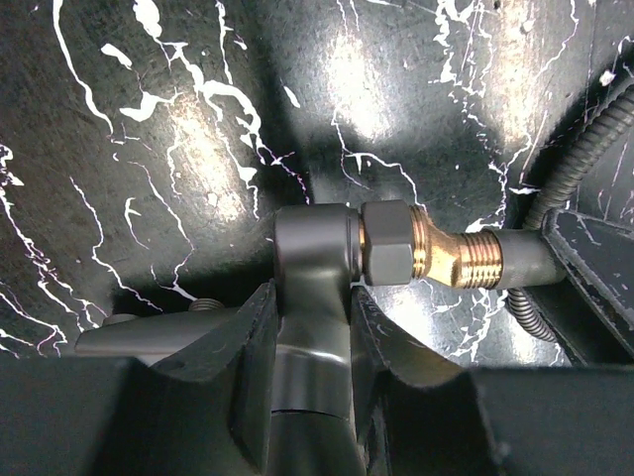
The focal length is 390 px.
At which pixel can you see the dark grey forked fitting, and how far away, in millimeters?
(312, 243), 123 millimeters

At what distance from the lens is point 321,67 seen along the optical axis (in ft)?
0.52

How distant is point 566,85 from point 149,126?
185mm

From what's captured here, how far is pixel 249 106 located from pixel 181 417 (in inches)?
5.54

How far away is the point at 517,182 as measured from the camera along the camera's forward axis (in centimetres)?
19.6

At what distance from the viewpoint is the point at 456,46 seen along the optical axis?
160mm

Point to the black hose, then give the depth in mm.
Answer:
[580, 164], 188 mm

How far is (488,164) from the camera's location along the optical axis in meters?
0.19

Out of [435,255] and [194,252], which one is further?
[194,252]

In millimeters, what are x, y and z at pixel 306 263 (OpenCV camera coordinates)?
(-4, 7, 125)

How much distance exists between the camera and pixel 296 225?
124mm

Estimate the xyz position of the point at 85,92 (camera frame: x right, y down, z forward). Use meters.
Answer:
(-0.093, -0.060, 0.153)

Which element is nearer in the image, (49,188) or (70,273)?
(49,188)

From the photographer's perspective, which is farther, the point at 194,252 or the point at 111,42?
the point at 194,252

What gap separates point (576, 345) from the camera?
0.431 ft

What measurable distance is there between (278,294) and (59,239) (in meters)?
0.12

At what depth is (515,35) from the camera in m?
0.16

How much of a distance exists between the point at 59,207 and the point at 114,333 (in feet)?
0.21

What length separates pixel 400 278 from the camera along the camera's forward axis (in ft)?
0.40
